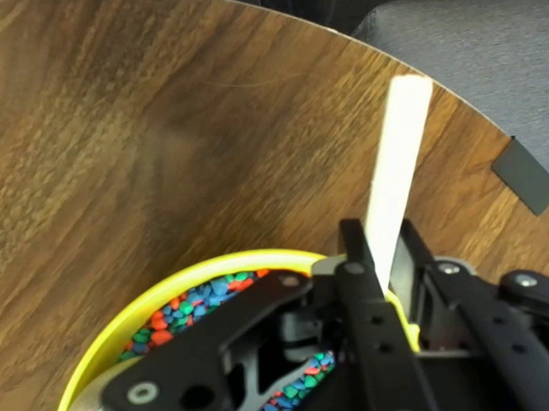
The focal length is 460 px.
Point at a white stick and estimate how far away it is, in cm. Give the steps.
Pixel: (411, 87)
Edge pixels: (372, 177), (410, 186)
Size in pixels = √((410 − 372)² + (186 − 177)²) = 39 px
Real size ≈ 1.2 cm
Distance = focal length × real size ÷ size in pixels = 460 × 1.2 ÷ 39 = 14.2 cm
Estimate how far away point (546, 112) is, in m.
1.021
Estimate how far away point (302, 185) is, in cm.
26.7
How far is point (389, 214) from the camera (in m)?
0.150
